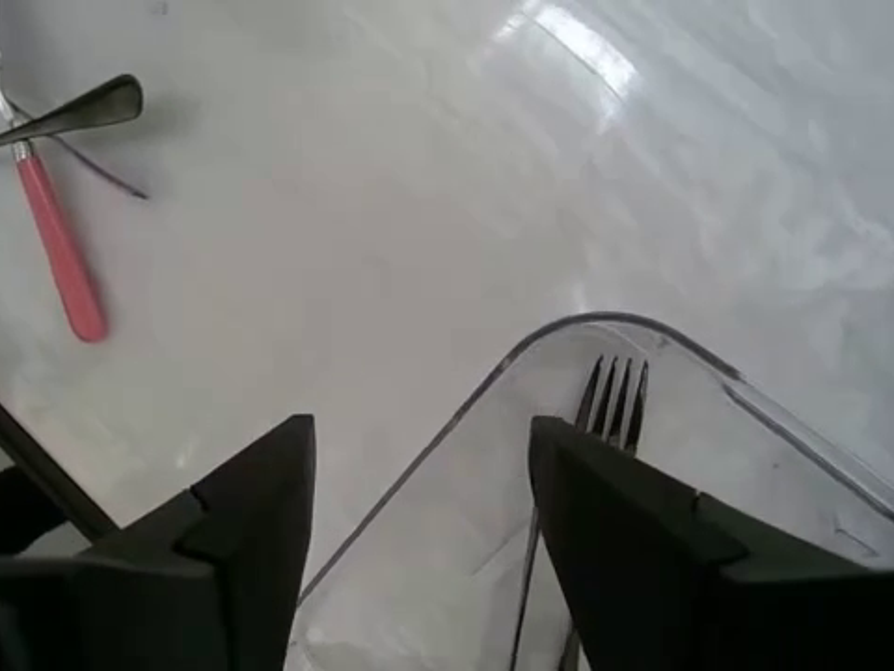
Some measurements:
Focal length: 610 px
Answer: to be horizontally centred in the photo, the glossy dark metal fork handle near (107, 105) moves right.
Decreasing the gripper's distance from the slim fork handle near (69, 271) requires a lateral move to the left.
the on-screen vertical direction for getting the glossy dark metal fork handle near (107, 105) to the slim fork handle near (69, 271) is down
